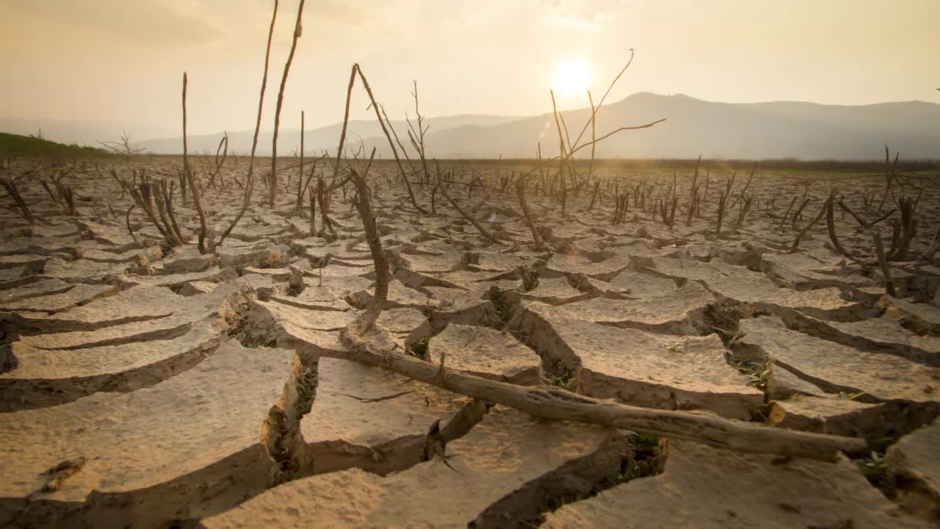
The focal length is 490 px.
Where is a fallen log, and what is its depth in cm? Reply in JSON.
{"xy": [606, 411], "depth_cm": 62.8}
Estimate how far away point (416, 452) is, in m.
0.630
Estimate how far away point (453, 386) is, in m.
0.634
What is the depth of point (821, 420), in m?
0.630
